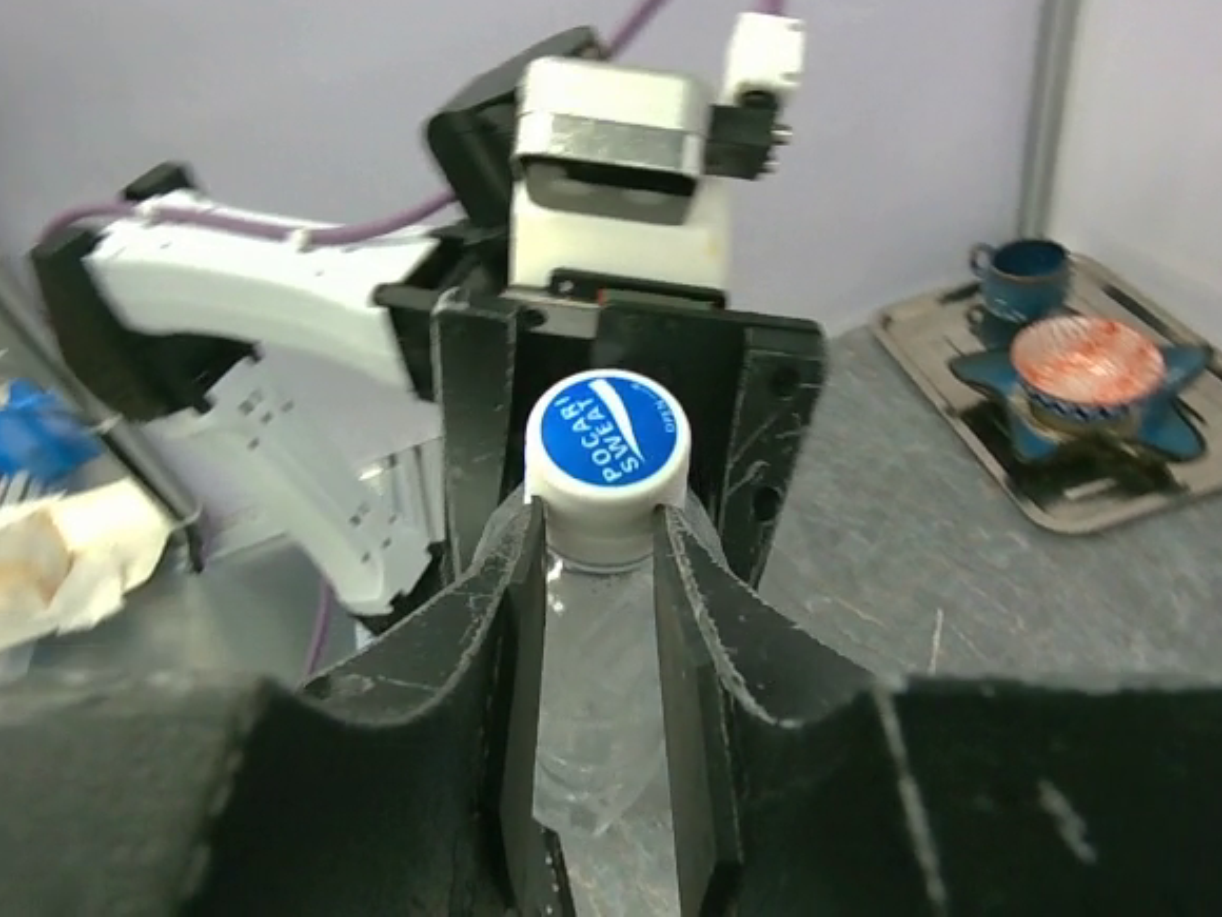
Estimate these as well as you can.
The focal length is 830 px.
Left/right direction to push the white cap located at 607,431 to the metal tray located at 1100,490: right.
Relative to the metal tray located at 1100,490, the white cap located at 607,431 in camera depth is closer.
